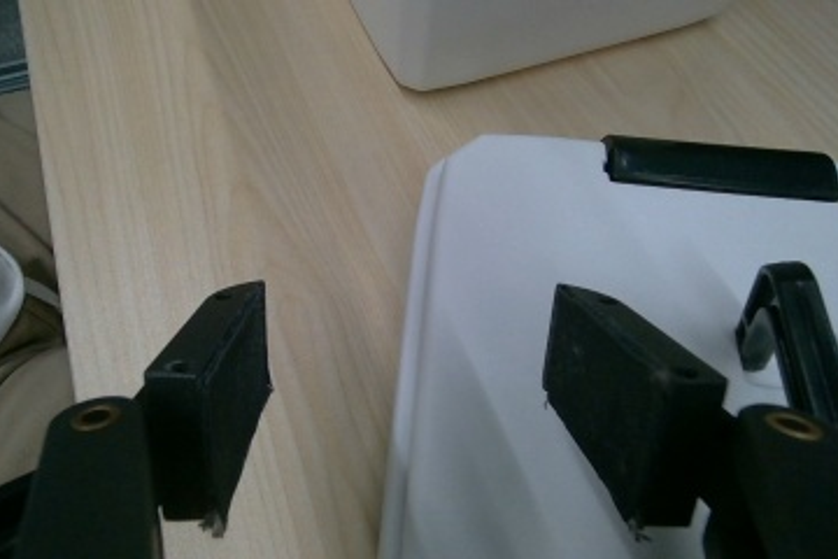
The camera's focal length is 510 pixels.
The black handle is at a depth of 9 centimetres.
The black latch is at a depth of 16 centimetres.
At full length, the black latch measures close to 7 centimetres.
